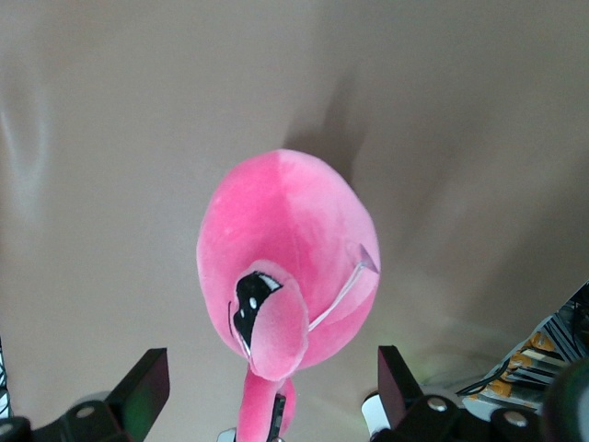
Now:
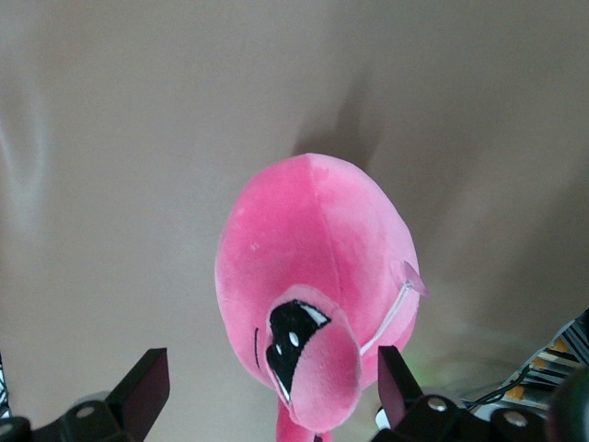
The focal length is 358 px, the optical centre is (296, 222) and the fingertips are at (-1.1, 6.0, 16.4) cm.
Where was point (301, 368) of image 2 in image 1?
[257, 325]
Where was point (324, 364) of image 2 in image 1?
[274, 320]
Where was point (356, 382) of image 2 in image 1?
[301, 336]
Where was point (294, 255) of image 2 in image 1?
[262, 237]
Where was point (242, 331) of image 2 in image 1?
[218, 304]
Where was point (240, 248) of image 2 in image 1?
[217, 232]
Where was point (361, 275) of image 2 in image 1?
[318, 254]
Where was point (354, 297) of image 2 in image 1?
[312, 273]
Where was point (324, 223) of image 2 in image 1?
[288, 209]
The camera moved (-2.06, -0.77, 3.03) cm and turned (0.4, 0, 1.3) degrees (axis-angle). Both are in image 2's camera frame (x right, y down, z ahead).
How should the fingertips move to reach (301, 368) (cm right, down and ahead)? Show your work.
Same point in image 1: (257, 325)
Lens distortion: small
Without the rotation = (257, 325) rotated by (-0.4, 0, -1.3) degrees = (259, 329)
Parallax in x = 259 - 301 = -42 px
Pixels from centre = 259 - 296 = -37 px
Depth = (focal length * move right - pixels from centre * move ahead) / parallax = (358 * (-2.06) - (-37) * 3.03) / (-42) = (-737.48 - (-112.11)) / (-42) = -625.37 / (-42) = 14.9 cm
Right of the camera = (x - centre x) * depth / focal length = (301 - 296) * 14.9 / 358 = 0.2 cm
Down from the camera = (y - centre y) * depth / focal length = (368 - 222) * 14.9 / 358 = 6.1 cm
From the fingertips = (right, down, depth) - fingertips = (0.2, 6.1, 14.9) - (-1.1, 6.0, 16.4) = (1.3, 0.1, -1.5) cm
Between the fingers? yes
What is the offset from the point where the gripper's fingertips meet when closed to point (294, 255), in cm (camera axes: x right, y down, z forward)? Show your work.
Same point in image 1: (262, 237)
Lens distortion: small
Without the rotation = (262, 237) rotated by (-0.4, 0, -1.3) degrees = (262, 240)
Parallax in x = 262 - 294 = -32 px
Pixels from centre = 262 - 296 = -34 px
Depth = (focal length * move right - pixels from centre * move ahead) / parallax = (358 * (-2.06) - (-34) * 3.03) / (-32) = (-737.48 - (-103.02)) / (-32) = -634.46 / (-32) = 19.8 cm
Right of the camera = (x - centre x) * depth / focal length = (294 - 296) * 19.8 / 358 = -0.1 cm
Down from the camera = (y - centre y) * depth / focal length = (255 - 222) * 19.8 / 358 = 1.8 cm
From the fingertips = (right, down, depth) - fingertips = (-0.1, 1.8, 19.8) - (-1.1, 6.0, 16.4) = (1.0, -4.2, 3.4) cm
Between the fingers? no
